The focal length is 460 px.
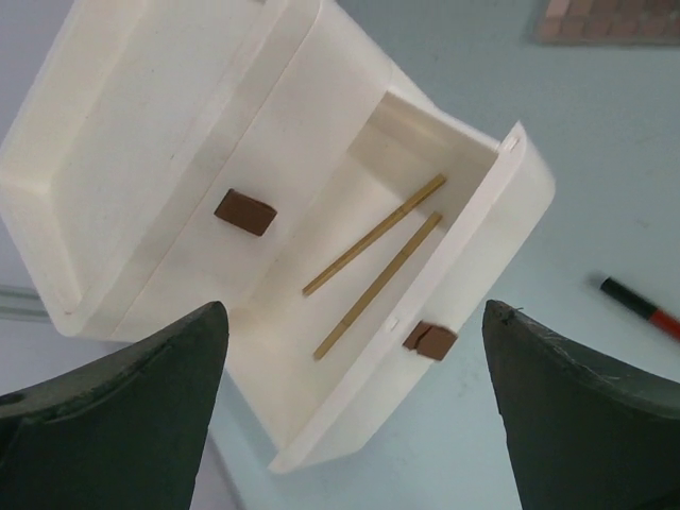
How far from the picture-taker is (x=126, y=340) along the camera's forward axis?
31.5cm

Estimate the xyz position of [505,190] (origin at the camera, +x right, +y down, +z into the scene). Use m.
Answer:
(0.092, -0.036, 0.249)

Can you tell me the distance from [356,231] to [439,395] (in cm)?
16.2

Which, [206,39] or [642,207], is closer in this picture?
[206,39]

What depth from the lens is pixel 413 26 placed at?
50.6 cm

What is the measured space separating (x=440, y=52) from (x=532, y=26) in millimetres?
95

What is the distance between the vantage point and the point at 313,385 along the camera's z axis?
36.8 centimetres

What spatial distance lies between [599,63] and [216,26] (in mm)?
308

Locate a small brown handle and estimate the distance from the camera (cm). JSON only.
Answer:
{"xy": [431, 340], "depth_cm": 28.1}

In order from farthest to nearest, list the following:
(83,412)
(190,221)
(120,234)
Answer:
1. (120,234)
2. (190,221)
3. (83,412)

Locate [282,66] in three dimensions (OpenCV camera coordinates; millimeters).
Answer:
(-32, -105, 255)

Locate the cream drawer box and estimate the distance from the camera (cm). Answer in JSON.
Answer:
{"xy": [118, 128], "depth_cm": 34.3}

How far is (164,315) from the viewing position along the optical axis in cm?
31.7

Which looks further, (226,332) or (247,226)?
(247,226)

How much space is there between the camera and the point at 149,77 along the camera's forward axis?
13.01 inches

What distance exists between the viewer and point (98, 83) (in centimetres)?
37.5

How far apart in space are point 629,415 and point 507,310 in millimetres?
61

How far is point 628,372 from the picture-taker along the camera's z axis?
8.5cm

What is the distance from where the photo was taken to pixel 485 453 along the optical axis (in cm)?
36.2
